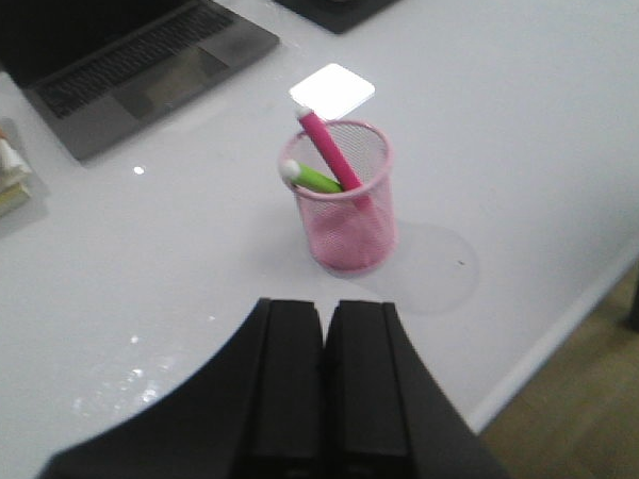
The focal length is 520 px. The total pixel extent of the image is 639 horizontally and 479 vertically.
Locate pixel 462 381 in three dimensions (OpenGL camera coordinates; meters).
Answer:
(0.103, -0.102, -0.379)

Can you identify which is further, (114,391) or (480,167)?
(480,167)

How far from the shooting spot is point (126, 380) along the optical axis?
42.6cm

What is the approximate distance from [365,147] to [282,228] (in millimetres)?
123

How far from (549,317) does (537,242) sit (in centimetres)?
7.2

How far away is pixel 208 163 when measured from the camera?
1.884 ft

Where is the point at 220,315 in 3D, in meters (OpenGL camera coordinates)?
(-0.084, -0.065, -0.449)

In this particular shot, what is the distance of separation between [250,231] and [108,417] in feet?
0.640

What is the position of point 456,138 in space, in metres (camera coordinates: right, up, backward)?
(0.141, 0.104, -0.533)

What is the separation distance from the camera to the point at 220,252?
0.491m

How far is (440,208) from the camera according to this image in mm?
479

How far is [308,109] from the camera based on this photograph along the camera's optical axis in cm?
40.5

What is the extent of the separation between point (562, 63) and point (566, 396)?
77.5 centimetres

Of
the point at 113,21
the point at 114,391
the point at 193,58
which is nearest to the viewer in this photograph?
the point at 114,391

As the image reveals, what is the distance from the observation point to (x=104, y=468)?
6.4 centimetres

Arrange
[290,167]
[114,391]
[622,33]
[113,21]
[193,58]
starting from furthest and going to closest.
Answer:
[113,21] > [193,58] > [622,33] > [114,391] > [290,167]

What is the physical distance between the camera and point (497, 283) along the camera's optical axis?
0.422 m

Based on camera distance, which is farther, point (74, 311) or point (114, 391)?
point (74, 311)

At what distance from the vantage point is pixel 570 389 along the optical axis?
110.5 centimetres

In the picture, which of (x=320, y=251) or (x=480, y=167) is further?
(x=480, y=167)

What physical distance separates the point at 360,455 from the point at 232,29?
742mm

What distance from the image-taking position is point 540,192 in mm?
473

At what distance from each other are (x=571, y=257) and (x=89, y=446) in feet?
1.403
